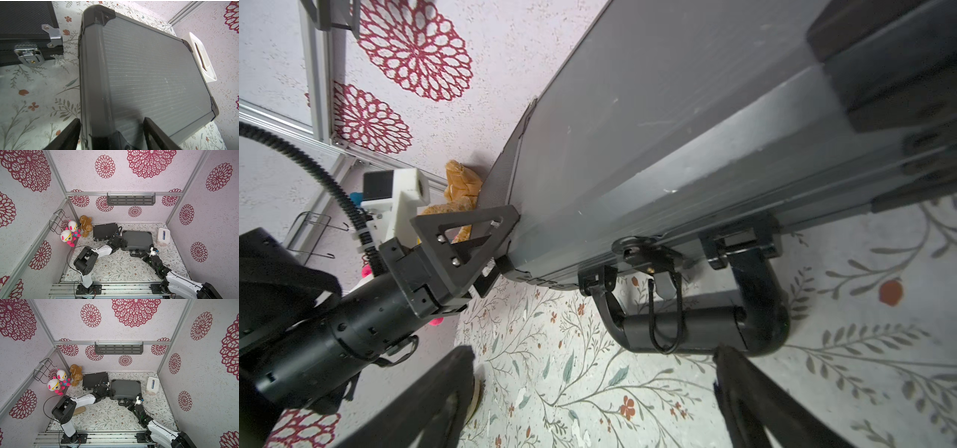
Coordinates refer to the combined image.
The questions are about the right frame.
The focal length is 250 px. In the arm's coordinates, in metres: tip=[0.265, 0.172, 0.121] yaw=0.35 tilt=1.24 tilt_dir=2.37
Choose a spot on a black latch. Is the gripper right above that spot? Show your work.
Black latch: pixel (646, 256)
Spot straight below the gripper: (737, 372)
Offset right in the picture ≈ -0.014 m
Offset up in the picture ≈ 0.059 m
Picture right, in the arm's axes = (cos(yaw), sin(yaw)) = (cos(0.35), sin(0.35)) = (0.939, 0.343)
Picture up, in the arm's axes = (-sin(yaw), cos(yaw)) = (-0.343, 0.939)
Move = offset right · picture right + offset up · picture up = -0.014 · (0.939, 0.343) + 0.059 · (-0.343, 0.939) = (-0.033, 0.051) m
New position = tip + move = (0.265, 0.172) + (-0.033, 0.051) = (0.232, 0.223) m
Length of the move = √((-0.033)² + 0.051²) = 0.061 m
Lined up (within 0.02 m)? 0.061 ≥ 0.02, so no
